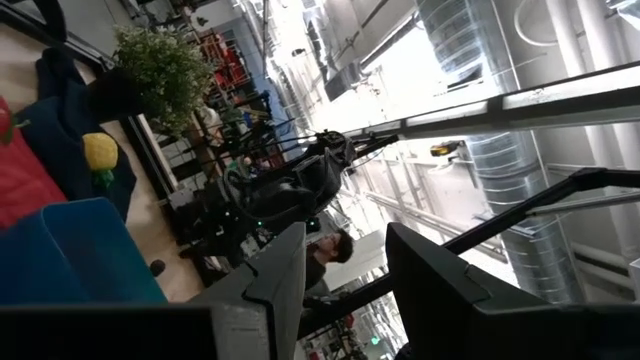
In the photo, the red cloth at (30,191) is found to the left of the gripper.
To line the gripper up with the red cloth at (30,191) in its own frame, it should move 0.323m to the left and 0.070m down.
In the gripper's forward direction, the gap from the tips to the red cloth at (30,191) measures 0.221m.
